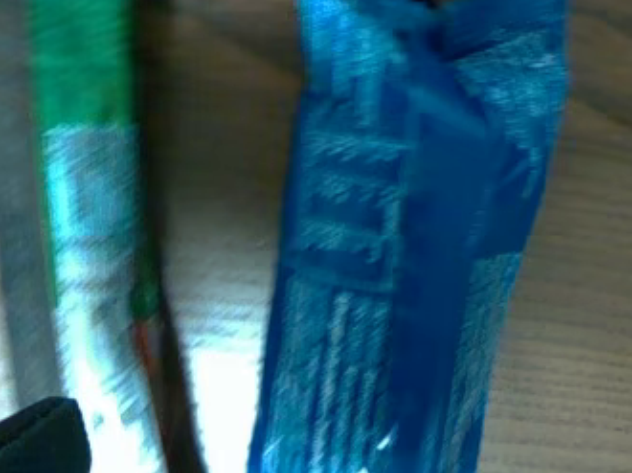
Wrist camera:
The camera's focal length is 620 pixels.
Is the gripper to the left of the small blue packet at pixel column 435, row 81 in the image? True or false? True
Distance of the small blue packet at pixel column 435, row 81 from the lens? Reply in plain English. 0.099m from the camera.
